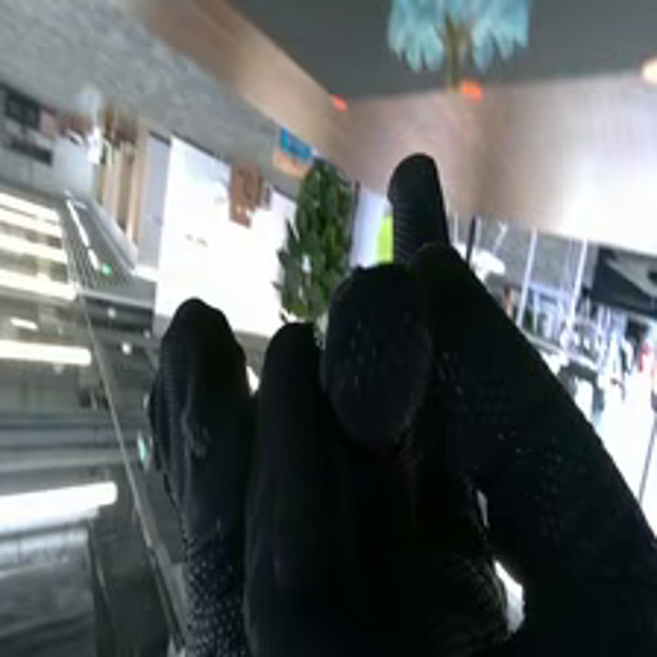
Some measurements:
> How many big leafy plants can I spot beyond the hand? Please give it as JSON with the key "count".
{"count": 1}
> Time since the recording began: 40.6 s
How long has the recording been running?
The recording has been running for 40.6 seconds.
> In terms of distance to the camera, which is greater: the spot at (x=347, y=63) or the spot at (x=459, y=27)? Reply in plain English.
The farther one is the spot at (x=347, y=63).
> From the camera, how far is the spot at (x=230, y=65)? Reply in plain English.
30 centimetres or so.
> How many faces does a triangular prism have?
A triangular prism has five faces.
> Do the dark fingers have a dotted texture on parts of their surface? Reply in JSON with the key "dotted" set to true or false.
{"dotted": true}
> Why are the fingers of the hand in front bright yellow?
The fingers aren't yellow; they are black.
